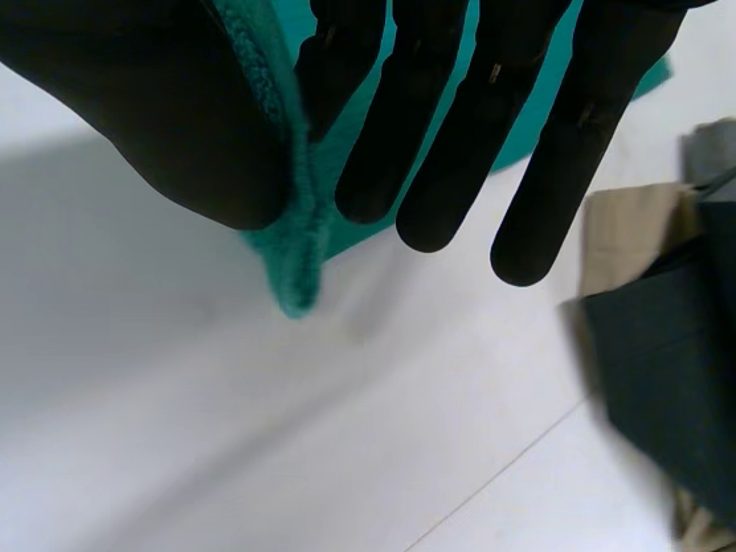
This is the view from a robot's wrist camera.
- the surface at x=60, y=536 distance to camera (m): 0.175
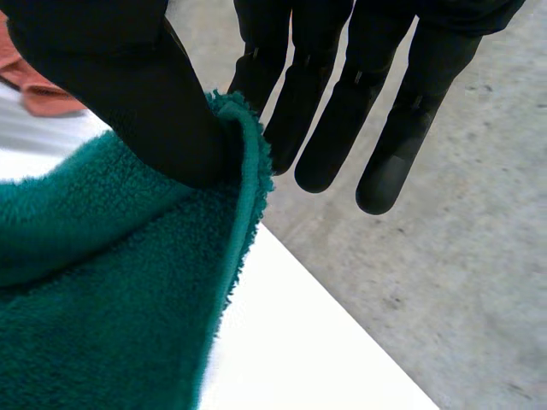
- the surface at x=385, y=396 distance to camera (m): 0.433
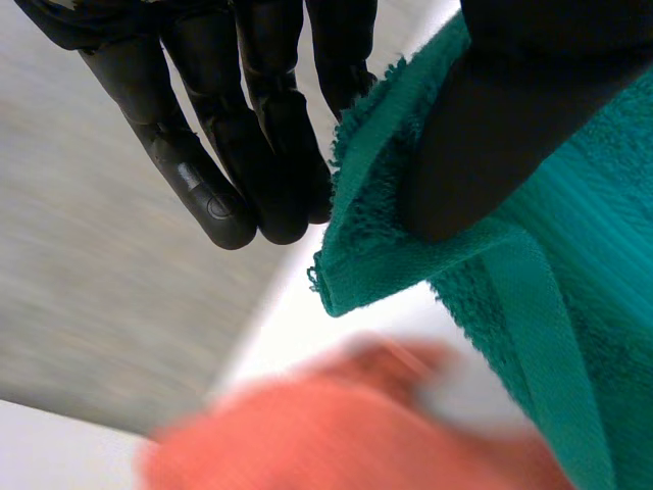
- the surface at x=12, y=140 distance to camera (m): 0.465
